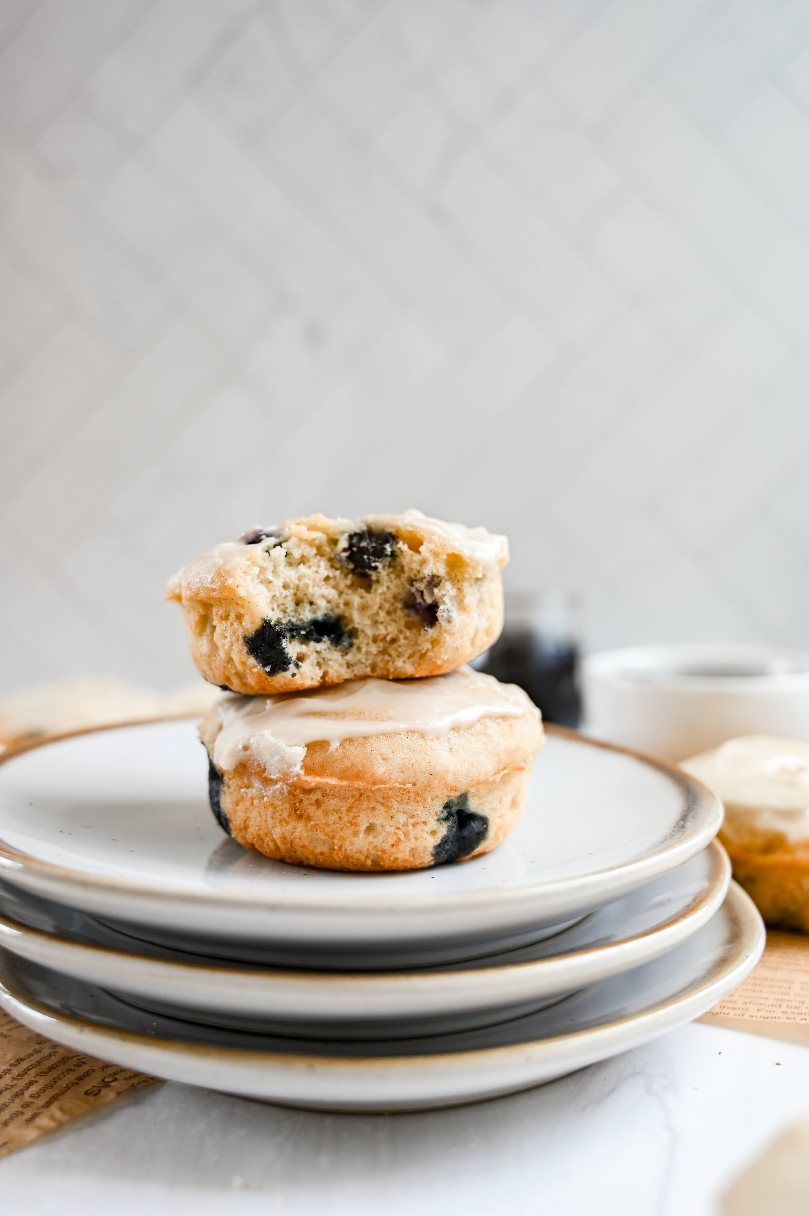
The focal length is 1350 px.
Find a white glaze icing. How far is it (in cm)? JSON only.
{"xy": [357, 716], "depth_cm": 28.3}
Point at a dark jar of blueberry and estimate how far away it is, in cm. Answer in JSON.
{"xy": [540, 653], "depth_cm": 46.4}
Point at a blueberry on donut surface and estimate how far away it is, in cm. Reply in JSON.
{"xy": [217, 795], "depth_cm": 29.5}
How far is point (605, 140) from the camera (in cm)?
58.1
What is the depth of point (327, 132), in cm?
61.1
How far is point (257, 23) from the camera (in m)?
0.603
